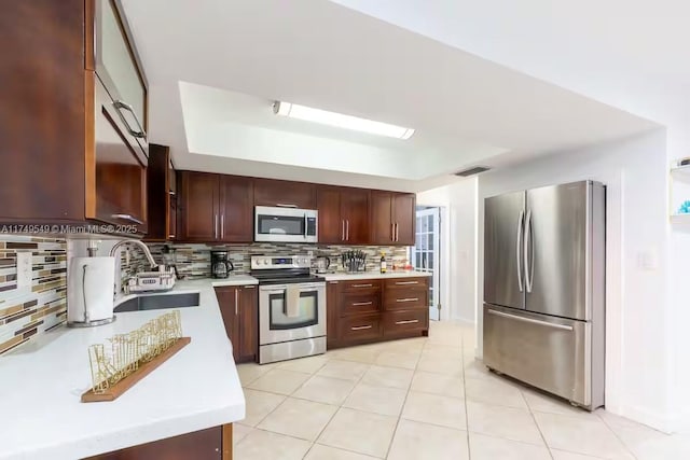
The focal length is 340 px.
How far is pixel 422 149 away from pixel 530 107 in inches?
71.8

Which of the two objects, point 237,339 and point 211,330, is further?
point 237,339

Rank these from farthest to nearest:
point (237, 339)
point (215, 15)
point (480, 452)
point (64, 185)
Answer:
point (237, 339) → point (480, 452) → point (215, 15) → point (64, 185)

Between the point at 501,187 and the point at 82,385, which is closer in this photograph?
the point at 82,385

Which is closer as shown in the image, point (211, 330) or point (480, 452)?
point (211, 330)

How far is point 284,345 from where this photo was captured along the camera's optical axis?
11.6ft

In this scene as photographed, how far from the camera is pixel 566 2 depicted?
1463mm

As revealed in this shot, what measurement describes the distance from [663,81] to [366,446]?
2.98 m

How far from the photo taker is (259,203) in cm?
376

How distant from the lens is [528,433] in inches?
85.5

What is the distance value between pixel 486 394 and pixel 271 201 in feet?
9.21

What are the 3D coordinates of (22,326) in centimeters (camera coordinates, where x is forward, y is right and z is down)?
(122, -117, 35)

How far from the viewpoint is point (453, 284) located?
5.39 metres

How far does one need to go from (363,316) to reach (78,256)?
3.01 m

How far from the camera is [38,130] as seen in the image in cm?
78

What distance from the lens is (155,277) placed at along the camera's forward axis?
104 inches

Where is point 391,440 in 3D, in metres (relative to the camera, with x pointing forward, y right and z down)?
(2.11, 0.29, 1.32)

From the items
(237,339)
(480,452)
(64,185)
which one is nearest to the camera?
(64,185)

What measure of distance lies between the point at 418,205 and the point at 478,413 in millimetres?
3427

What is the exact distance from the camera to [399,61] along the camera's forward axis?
1.42 metres

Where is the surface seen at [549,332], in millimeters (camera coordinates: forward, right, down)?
(2605, 1585, 795)

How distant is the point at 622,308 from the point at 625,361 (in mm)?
372

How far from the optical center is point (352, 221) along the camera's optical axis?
4.30 metres
